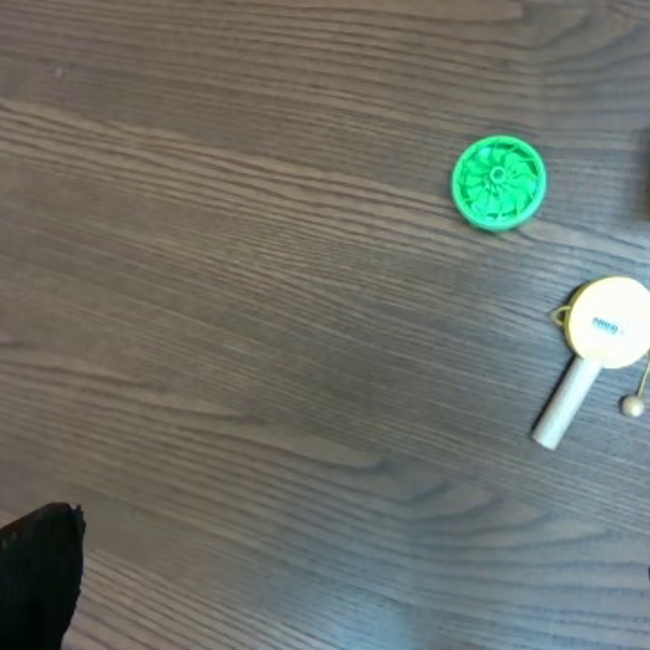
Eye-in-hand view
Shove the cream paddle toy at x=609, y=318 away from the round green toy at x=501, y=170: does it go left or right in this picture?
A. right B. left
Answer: A
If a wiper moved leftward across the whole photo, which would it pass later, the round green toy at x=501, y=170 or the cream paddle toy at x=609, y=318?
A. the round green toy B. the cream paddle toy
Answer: A
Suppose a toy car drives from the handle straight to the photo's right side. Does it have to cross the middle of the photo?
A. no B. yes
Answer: A
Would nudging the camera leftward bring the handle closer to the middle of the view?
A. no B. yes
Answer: A
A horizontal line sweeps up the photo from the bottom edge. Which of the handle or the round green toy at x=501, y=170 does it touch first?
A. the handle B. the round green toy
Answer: A
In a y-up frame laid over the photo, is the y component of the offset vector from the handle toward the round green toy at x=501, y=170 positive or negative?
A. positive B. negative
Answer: A
